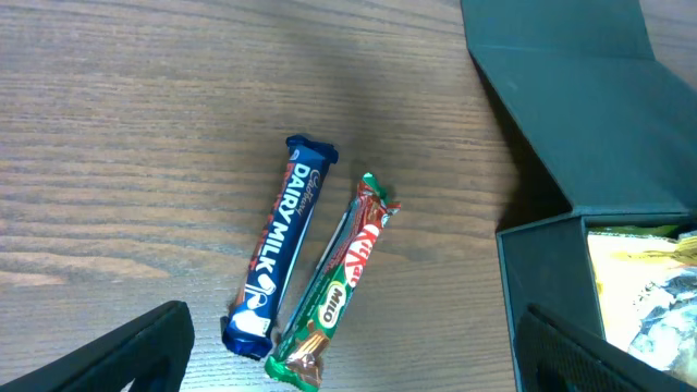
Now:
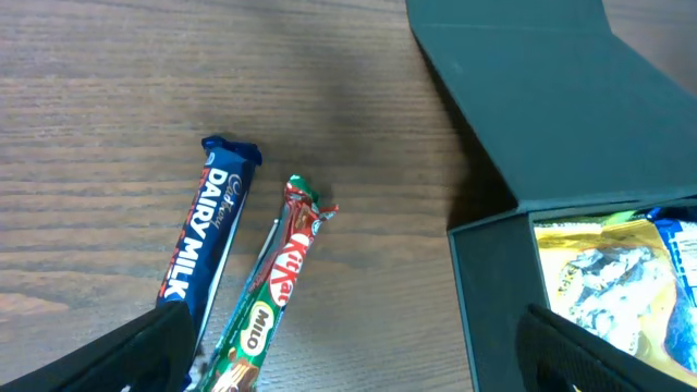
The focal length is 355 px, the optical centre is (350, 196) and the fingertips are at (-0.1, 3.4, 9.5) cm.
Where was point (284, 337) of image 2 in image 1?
[348, 317]
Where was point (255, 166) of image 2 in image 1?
[330, 163]
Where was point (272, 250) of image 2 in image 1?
[343, 239]
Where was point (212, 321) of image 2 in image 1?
[287, 297]
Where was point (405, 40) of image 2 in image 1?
[462, 59]
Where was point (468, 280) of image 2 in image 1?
[516, 279]
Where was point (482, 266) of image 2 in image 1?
[531, 265]
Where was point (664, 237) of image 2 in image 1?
out of view
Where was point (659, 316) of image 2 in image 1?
out of view
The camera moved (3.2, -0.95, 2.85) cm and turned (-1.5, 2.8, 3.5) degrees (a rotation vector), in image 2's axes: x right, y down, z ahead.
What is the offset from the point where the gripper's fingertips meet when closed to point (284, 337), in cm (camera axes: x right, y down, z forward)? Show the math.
In image 1: (348, 317)
Lens distortion: small
With the camera's turn undone = (348, 317) rotated by (1.5, -2.8, -3.5) degrees = (338, 307)
Parallax in x = 338 - 284 = 54 px
Pixels from centre = 338 - 350 = -12 px
Depth = (focal length * move right - pixels from centre * move ahead) / parallax = (355 * 3.2 - (-12) * 2.85) / 54 = (1136 - (-34.2)) / 54 = 1170.2 / 54 = 21.7 cm
Right of the camera = (x - centre x) * depth / focal length = (284 - 350) * 21.7 / 355 = -4.0 cm
Down from the camera = (y - centre y) * depth / focal length = (337 - 196) * 21.7 / 355 = 8.6 cm
Offset = (right, down, depth) - fingertips = (-4.0, 8.6, 21.7) - (-0.1, 3.4, 9.5) = (-3.9, 5.2, 12.2) cm
Between the fingers? no
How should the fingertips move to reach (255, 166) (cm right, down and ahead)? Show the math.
In image 1: (330, 163)
Lens distortion: small
With the camera's turn undone = (330, 163) rotated by (1.5, -2.8, -3.5) degrees = (310, 155)
Parallax in x = 310 - 255 = 55 px
Pixels from centre = 310 - 350 = -40 px
Depth = (focal length * move right - pixels from centre * move ahead) / parallax = (355 * 3.2 - (-40) * 2.85) / 55 = (1136 - (-114)) / 55 = 1250 / 55 = 22.7 cm
Right of the camera = (x - centre x) * depth / focal length = (255 - 350) * 22.7 / 355 = -6.1 cm
Down from the camera = (y - centre y) * depth / focal length = (166 - 196) * 22.7 / 355 = -1.9 cm
Offset = (right, down, depth) - fingertips = (-6.1, -1.9, 22.7) - (-0.1, 3.4, 9.5) = (-6.0, -5.3, 13.2) cm
Between the fingers? no
